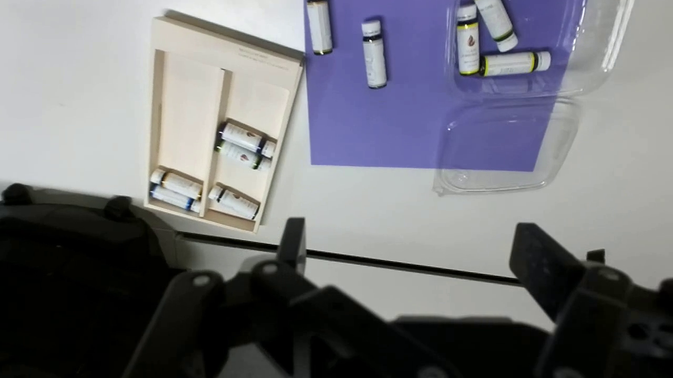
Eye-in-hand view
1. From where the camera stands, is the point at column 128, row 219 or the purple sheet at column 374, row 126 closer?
The purple sheet at column 374, row 126
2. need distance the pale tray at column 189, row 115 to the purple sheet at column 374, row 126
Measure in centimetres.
25.8 cm
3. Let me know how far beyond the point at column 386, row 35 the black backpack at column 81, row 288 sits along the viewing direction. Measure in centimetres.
9.3 cm
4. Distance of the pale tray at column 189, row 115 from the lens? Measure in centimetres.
53.8 cm
